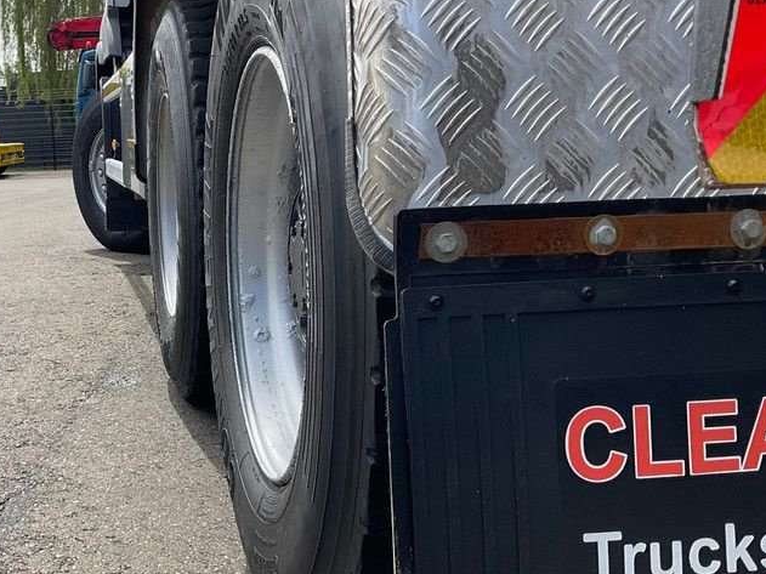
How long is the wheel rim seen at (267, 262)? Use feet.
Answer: 1.9
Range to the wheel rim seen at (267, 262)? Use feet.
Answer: 7.3
